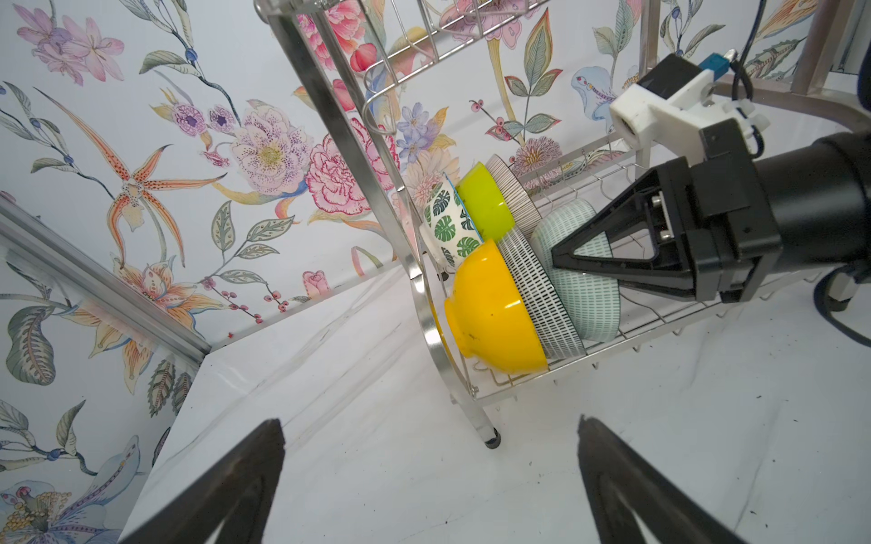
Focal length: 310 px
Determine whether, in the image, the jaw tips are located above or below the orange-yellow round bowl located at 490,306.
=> below
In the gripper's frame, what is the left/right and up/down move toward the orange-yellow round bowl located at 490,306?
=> right by 4.4 cm, down by 3.5 cm
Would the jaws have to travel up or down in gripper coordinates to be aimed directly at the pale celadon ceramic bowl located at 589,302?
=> down
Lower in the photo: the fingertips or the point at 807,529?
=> the point at 807,529
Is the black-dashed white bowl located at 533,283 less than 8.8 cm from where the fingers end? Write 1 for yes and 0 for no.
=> 0
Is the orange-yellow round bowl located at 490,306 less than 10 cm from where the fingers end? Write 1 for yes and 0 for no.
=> 0
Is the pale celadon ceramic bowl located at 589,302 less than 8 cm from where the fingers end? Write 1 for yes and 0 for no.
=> 0
